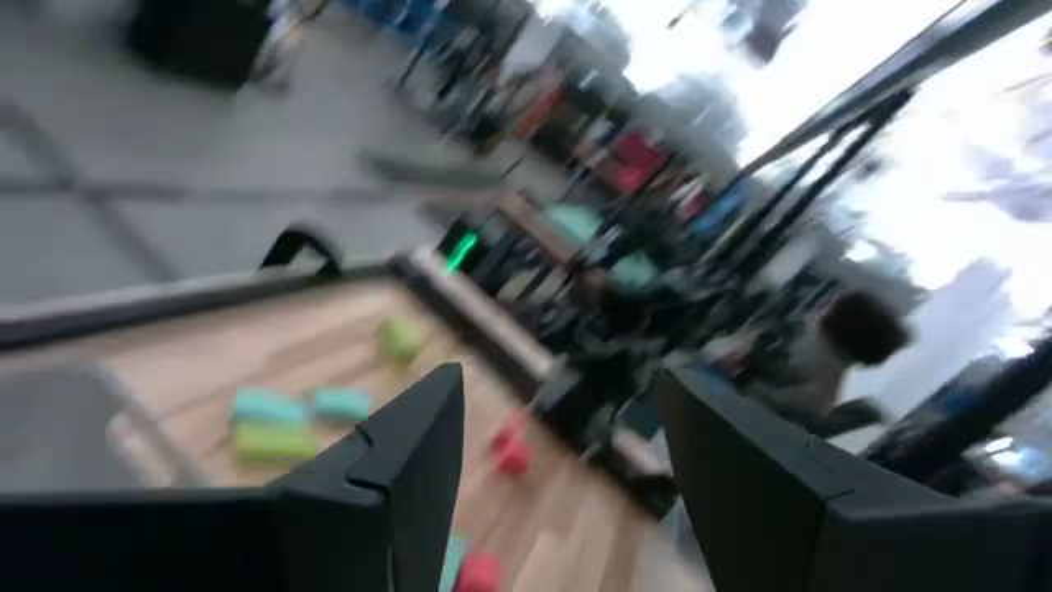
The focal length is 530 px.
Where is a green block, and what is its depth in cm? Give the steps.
Location: (268, 443)
Opposite edges: (234, 442), (313, 442)
Size in pixels = 313 − 234 = 79 px
Real size ≈ 6.5 cm
Depth = focal length × real size / size in pixels = 530 × 6.5 / 79 = 43.6 cm
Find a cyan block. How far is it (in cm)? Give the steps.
Location: (265, 405)
Opposite edges: (234, 403), (308, 409)
Size in pixels = √((308 − 234)² + (409 − 403)²) = 74 px
Real size ≈ 6.4 cm
Depth = focal length × real size / size in pixels = 530 × 6.4 / 74 = 45.8 cm
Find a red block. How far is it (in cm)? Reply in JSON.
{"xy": [480, 568], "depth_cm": 46.8}
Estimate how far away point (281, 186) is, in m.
2.726
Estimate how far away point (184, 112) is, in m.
2.700
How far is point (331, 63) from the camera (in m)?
5.167
